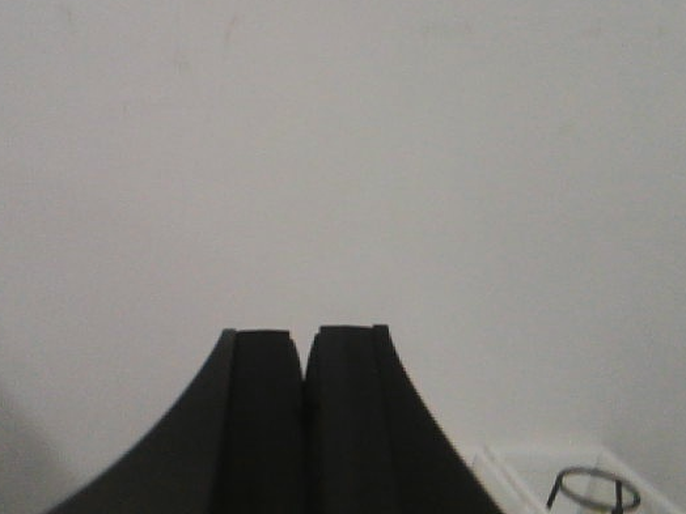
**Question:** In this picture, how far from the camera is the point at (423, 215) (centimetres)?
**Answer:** 75.8 cm.

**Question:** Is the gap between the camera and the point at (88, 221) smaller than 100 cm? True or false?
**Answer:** True.

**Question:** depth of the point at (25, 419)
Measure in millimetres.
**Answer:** 702 mm.

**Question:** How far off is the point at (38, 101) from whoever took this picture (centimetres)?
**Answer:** 64.6 cm.

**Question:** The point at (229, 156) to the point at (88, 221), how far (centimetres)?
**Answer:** 16.6 cm.

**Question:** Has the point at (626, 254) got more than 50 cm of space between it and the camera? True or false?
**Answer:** True.

